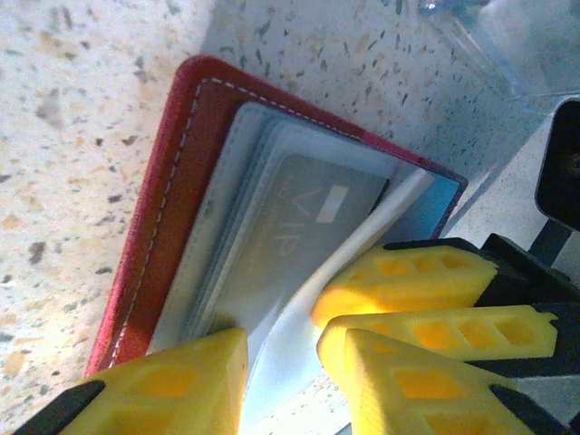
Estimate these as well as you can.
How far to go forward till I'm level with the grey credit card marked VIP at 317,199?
Close to 2.1 cm.
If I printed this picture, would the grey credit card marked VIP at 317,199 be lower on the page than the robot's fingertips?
Nope.
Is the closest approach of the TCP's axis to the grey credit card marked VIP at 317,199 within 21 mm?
nope
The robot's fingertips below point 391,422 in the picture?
Nope.
